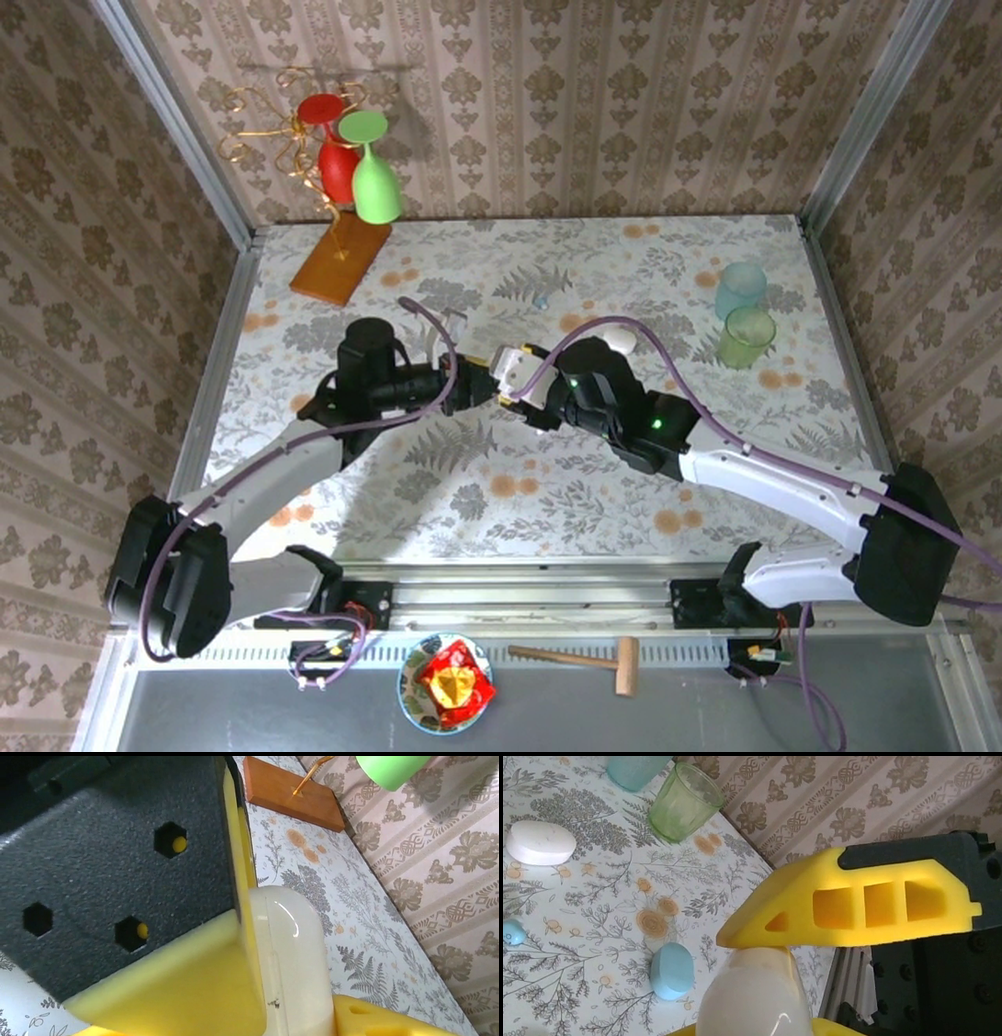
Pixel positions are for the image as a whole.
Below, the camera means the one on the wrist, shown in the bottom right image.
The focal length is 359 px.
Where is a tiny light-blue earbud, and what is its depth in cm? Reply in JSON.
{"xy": [511, 932], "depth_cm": 28.2}
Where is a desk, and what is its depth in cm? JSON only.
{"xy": [598, 883], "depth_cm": 38.9}
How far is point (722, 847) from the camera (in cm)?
62.3
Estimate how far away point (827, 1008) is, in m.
0.559
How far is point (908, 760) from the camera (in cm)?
61.2
